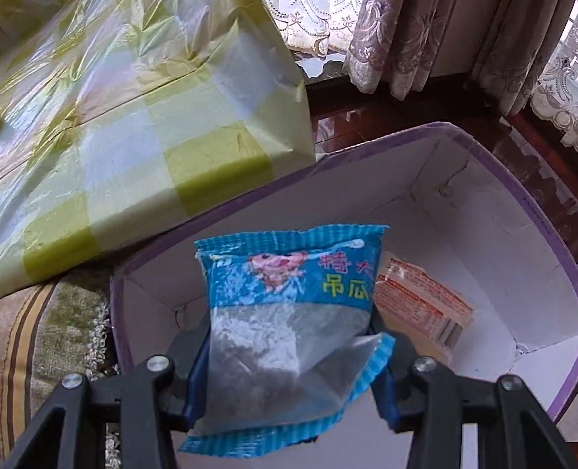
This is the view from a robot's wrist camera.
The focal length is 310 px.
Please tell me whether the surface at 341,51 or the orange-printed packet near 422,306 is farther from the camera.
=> The surface at 341,51
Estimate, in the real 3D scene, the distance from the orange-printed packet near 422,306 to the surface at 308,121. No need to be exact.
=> Roughly 0.17 meters
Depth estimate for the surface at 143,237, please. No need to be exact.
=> Roughly 0.17 meters
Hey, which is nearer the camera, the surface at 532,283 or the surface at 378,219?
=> The surface at 532,283
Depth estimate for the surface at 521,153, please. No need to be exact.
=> Roughly 1.21 meters
